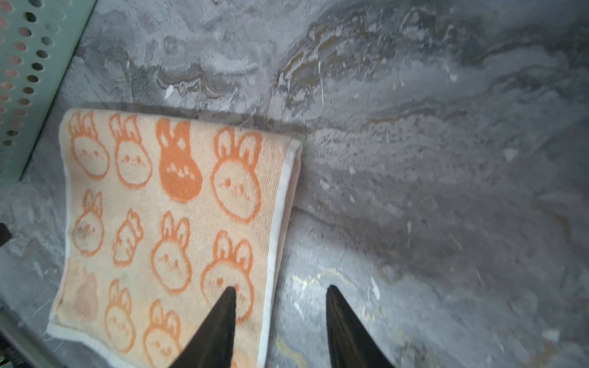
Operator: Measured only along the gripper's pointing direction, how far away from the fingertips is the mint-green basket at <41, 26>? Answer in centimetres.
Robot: Still 18.1 centimetres.
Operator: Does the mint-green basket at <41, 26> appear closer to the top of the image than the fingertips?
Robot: Yes.
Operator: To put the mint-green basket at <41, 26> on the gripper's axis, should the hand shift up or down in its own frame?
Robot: For pointing at the mint-green basket at <41, 26>, the required vertical shift in the gripper frame is up.
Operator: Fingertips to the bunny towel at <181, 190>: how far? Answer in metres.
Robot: The fingertips are 0.121 metres from the bunny towel at <181, 190>.
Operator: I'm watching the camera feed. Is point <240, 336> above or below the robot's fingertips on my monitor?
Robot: Point <240, 336> appears below the robot's fingertips in the photo.
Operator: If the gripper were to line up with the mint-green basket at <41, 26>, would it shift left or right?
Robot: Going by the photo, left.
